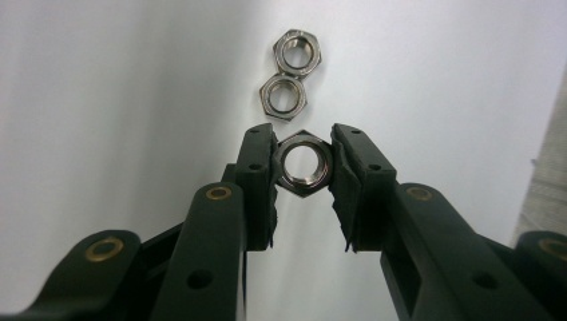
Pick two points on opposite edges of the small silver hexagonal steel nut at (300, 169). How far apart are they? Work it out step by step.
Physical size ≈ 2.1 cm
Edges: (290, 190), (316, 137)
Size in pixels = sqrt((316 - 290)^2 + (190 - 137)^2) = 59 px
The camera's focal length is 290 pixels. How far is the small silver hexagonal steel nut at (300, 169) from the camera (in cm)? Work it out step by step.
Distance from the camera = focal length * physical size / size in pixels = 290 * 2.1 / 59 = 10.3 cm
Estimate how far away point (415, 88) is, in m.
0.149
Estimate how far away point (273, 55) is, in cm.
14.4
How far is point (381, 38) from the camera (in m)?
0.146
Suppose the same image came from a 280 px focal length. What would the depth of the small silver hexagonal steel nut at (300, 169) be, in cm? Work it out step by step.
Distance from the camera = focal length * physical size / size in pixels = 280 * 2.1 / 59 = 10.0 cm
